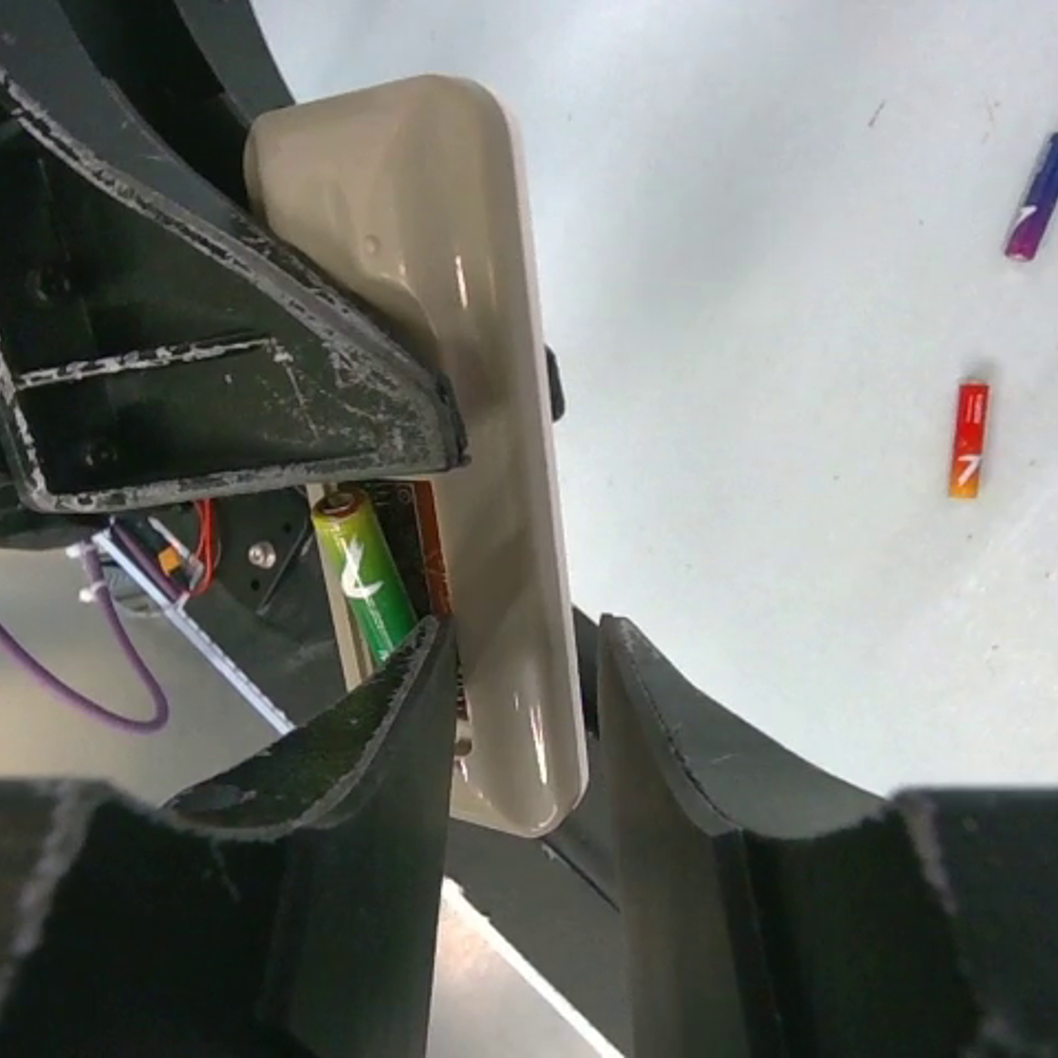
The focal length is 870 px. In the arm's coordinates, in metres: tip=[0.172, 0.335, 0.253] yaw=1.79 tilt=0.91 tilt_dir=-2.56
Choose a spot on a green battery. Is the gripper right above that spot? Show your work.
Green battery: pixel (344, 523)
Going straight down, the gripper lands at: (527, 632)
Offset right in the image ≈ -0.027 m
Offset up in the image ≈ 0.019 m
Image right, in the arm's axes = (cos(yaw), sin(yaw)) = (cos(1.79), sin(1.79)) = (-0.217, 0.976)
Image up, in the arm's axes = (-sin(yaw), cos(yaw)) = (-0.976, -0.217)
Move = offset right * image right + offset up * image up = -0.027 * (-0.217, 0.976) + 0.019 * (-0.976, -0.217) = (-0.013, -0.030) m
Goal = tip + move = (0.172, 0.335) + (-0.013, -0.030) = (0.159, 0.305) m
Distance to move = sqrt((-0.013)^2 + (-0.030)^2) = 0.033 m
Lined up (within 0.02 m)? 0.033 >= 0.02, so no
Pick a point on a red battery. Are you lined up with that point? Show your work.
Red battery: pixel (973, 406)
Going straight down, the gripper lands at: (527, 632)
Offset right in the image ≈ 0.076 m
Offset up in the image ≈ 0.053 m
Image right, in the arm's axes = (cos(yaw), sin(yaw)) = (cos(1.79), sin(1.79)) = (-0.217, 0.976)
Image up, in the arm's axes = (-sin(yaw), cos(yaw)) = (-0.976, -0.217)
Move = offset right * image right + offset up * image up = 0.076 * (-0.217, 0.976) + 0.053 * (-0.976, -0.217) = (-0.068, 0.063) m
Goal = tip + move = (0.172, 0.335) + (-0.068, 0.063) = (0.104, 0.398) m
Distance to move = sqrt((-0.068)^2 + 0.063^2) = 0.093 m
Lined up (within 0.02 m)? 0.093 >= 0.02, so no
